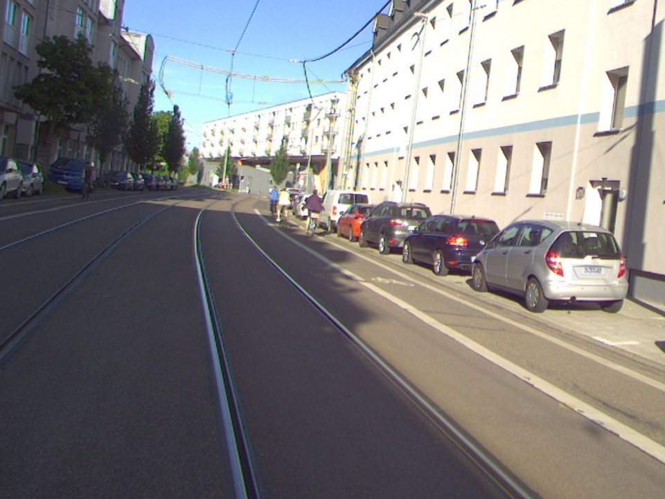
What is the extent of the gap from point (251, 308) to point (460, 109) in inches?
738

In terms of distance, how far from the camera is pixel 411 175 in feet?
105

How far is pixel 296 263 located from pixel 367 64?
33.4 m

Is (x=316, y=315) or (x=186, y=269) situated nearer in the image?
(x=316, y=315)

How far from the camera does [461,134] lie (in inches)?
989

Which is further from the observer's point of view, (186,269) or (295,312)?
(186,269)

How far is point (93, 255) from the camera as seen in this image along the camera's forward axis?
12871 millimetres

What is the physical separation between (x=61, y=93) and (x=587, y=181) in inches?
1227

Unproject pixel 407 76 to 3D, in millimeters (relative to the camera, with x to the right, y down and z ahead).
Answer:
(3900, -8634, 35133)

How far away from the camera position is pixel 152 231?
19.4m

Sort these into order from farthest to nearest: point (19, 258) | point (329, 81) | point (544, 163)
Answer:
point (329, 81) > point (544, 163) > point (19, 258)

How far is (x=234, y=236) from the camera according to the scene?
68.8 ft

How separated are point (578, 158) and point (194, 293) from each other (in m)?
11.4

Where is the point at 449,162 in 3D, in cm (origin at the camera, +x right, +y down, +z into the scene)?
(473, -336, 2702)

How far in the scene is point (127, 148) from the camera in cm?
6771

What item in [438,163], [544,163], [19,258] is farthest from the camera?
[438,163]

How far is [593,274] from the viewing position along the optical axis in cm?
1134

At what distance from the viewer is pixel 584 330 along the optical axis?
33.3ft

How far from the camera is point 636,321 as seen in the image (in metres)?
11.2

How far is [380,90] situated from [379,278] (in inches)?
1118

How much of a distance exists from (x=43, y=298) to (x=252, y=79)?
3102cm

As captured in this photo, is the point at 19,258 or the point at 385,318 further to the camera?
the point at 19,258

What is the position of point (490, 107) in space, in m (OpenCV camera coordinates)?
(5.43, -4.73, 23.00)
